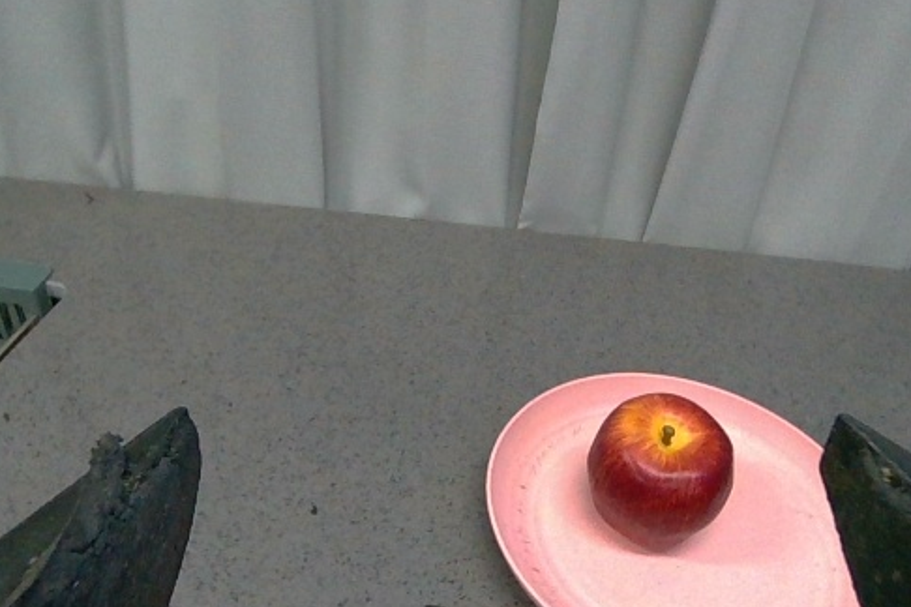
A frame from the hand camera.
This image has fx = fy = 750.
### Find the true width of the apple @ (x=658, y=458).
Side to side, the width of the apple @ (x=658, y=458) is about 73 millimeters.

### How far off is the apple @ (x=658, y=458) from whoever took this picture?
The apple @ (x=658, y=458) appears at a camera distance of 397 millimeters.

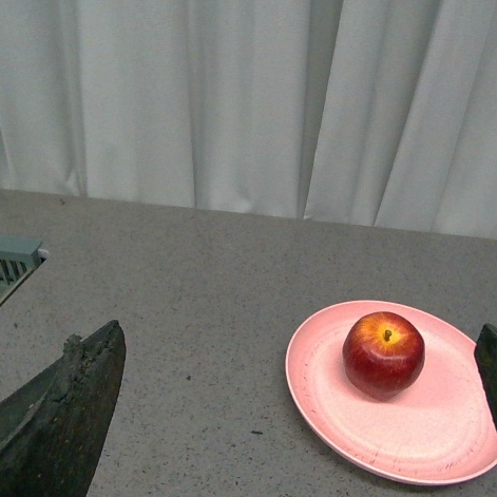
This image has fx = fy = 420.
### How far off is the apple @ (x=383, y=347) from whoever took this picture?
The apple @ (x=383, y=347) appears at a camera distance of 398 millimeters.

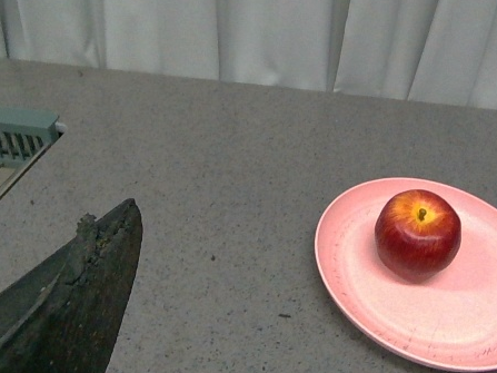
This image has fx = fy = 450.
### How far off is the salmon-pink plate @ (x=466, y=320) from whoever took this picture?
The salmon-pink plate @ (x=466, y=320) appears at a camera distance of 399 millimeters.

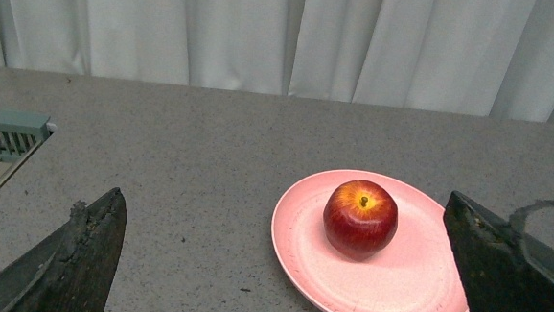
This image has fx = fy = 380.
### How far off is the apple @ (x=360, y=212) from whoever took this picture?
The apple @ (x=360, y=212) appears at a camera distance of 398 millimeters.

